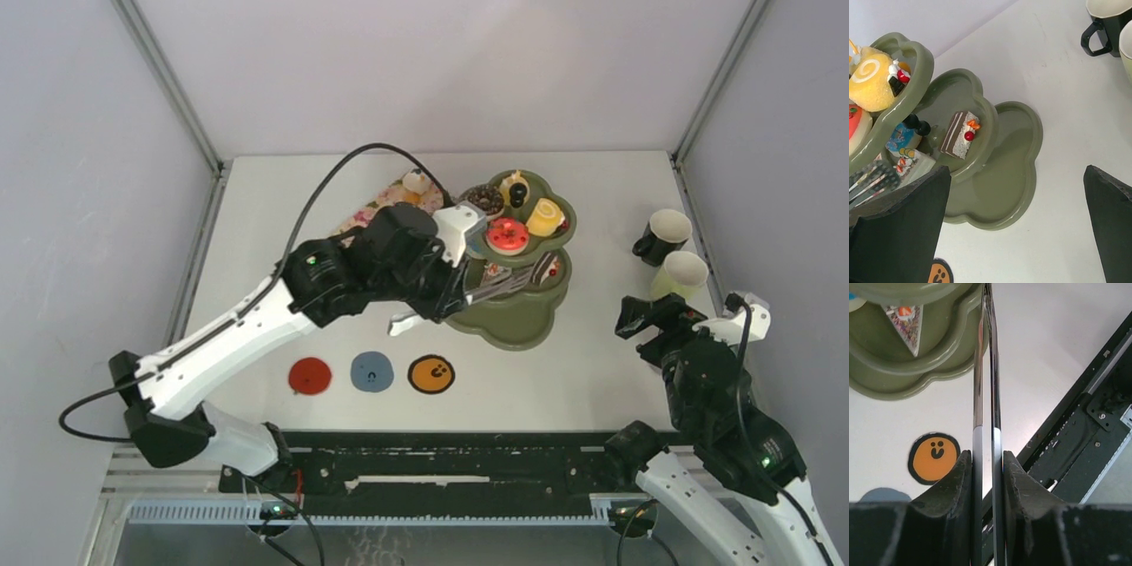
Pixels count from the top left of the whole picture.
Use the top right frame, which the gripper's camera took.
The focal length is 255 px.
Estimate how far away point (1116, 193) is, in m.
0.101
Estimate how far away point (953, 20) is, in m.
0.676
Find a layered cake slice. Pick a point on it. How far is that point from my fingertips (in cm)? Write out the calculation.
Where the fingertips would meet: at (1017, 170), depth ~ 14.9 cm
Layered cake slice: at (959, 134), depth ~ 34.1 cm
Forward = object depth - fingertip depth = 34.1 - 14.9 = 19.2 cm
Right of the fingertips ~ -8.0 cm
Down from the fingertips ~ -2.6 cm
Straight-line distance = sqrt(forward**2 + right**2 + down**2) = sqrt(19.2**2 + (-8.0)**2 + (-2.6)**2) = 21.0 cm
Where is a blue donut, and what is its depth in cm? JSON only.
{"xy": [900, 137], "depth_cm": 36.5}
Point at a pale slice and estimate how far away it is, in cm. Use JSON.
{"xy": [912, 162], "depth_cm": 36.1}
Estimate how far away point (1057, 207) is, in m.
0.399
